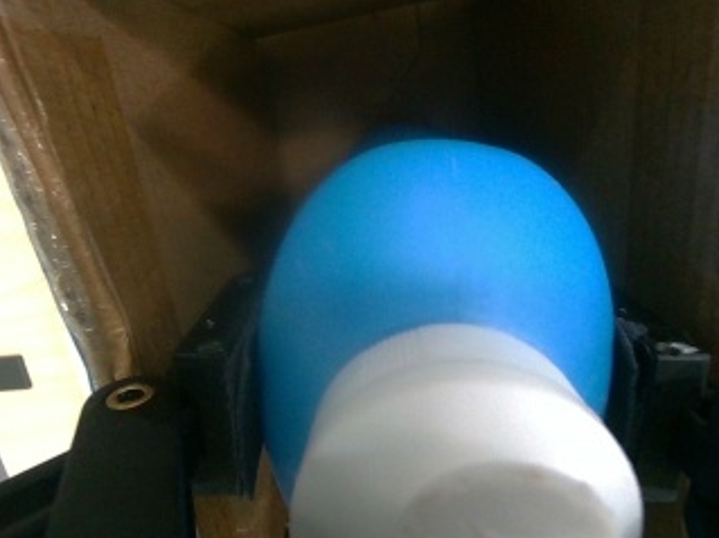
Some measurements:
Relative to the camera, the spot at pixel (147, 397) sits at a depth of 7 cm.
The z-distance from the camera to the bulb at (436, 291) is 7 cm.
The z-distance from the camera to the spot at pixel (607, 142) is 8 cm.
Looking through the camera, the spot at pixel (645, 118) is about 9 cm away.
The camera is separated from the spot at pixel (212, 372) by 7 cm.
The scene depth at the spot at pixel (34, 43) is 6 cm.
The distance from the camera to the spot at pixel (267, 82) is 21 cm.
distance from the spot at pixel (147, 397) to the bulb at (436, 291) is roughly 4 cm
